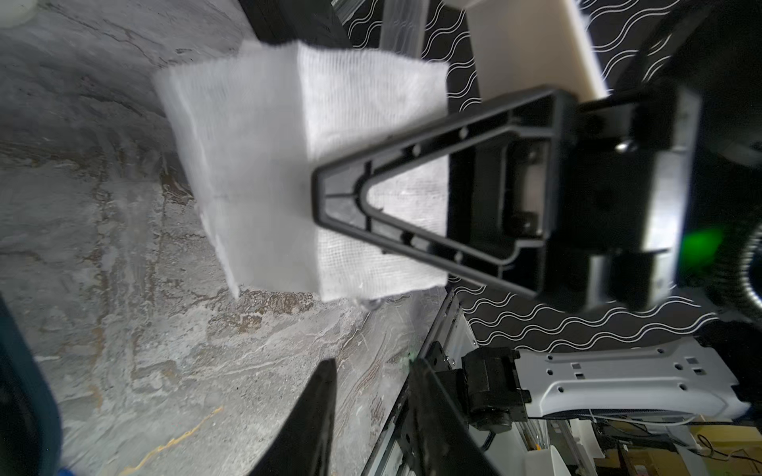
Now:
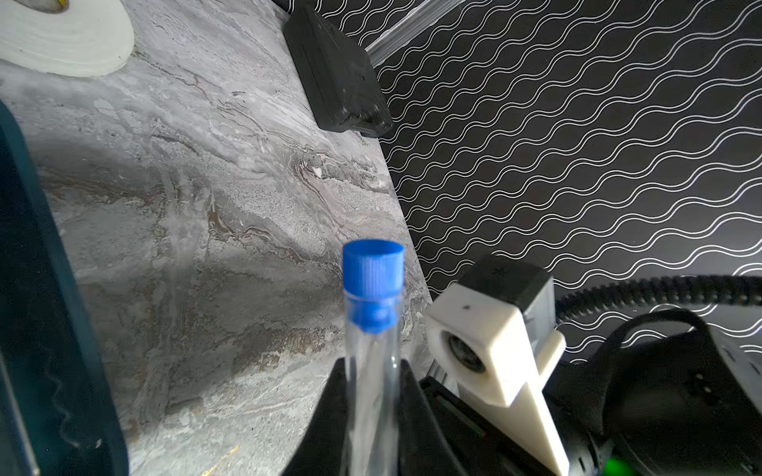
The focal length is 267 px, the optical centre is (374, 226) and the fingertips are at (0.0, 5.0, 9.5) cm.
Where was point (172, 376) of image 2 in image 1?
[136, 341]
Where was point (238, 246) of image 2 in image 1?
[201, 209]
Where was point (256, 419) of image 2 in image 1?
[241, 378]
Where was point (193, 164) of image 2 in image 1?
[135, 125]
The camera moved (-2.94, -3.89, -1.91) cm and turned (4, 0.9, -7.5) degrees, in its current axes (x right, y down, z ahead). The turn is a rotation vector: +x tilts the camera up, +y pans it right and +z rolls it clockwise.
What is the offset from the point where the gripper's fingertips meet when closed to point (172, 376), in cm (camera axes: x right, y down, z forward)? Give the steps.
Same point in image 1: (136, 341)
Lens distortion: small
With the camera's turn undone = (136, 341) rotated by (-4, -0.9, 7.5) degrees = (106, 331)
Disparity in x = 106 - 172 = -66 px
Pixels from centre = 106 - 374 = -268 px
Depth = (focal length * move right - pixels from centre * move ahead) / disparity = (267 * (-2.94) - (-268) * (-1.91)) / (-66) = (-784.98 - 511.88) / (-66) = -1296.86 / (-66) = 19.6 cm
Right of the camera: about -14.8 cm
Down from the camera: about 10.3 cm
From the fingertips = (right, down, depth) - fingertips = (-14.8, 10.3, 19.6) - (0.0, 5.0, 9.5) = (-14.8, 5.3, 10.1) cm
Between the fingers? no
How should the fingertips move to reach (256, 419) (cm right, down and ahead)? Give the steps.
Same point in image 1: (241, 378)
Lens distortion: small
With the camera's turn undone = (241, 378) rotated by (-4, -0.9, 7.5) degrees = (209, 385)
Disparity in x = 209 - 256 = -47 px
Pixels from centre = 209 - 374 = -165 px
Depth = (focal length * move right - pixels from centre * move ahead) / disparity = (267 * (-2.94) - (-165) * (-1.91)) / (-47) = (-784.98 - 315.15) / (-47) = -1100.13 / (-47) = 23.4 cm
Right of the camera: about -10.4 cm
Down from the camera: about 15.9 cm
From the fingertips = (right, down, depth) - fingertips = (-10.4, 15.9, 23.4) - (0.0, 5.0, 9.5) = (-10.4, 10.9, 13.9) cm
Between the fingers? no
